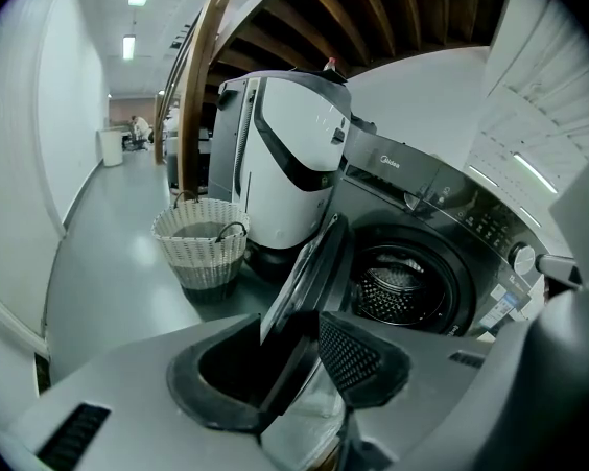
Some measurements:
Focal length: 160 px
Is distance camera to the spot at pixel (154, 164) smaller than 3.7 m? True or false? true
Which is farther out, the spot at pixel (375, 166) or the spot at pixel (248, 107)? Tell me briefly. That's the spot at pixel (248, 107).
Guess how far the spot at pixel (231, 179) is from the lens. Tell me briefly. The spot at pixel (231, 179) sits about 0.743 m away.
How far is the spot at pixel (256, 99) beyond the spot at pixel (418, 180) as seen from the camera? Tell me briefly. Depth difference is 0.255 m.
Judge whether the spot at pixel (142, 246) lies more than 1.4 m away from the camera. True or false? false
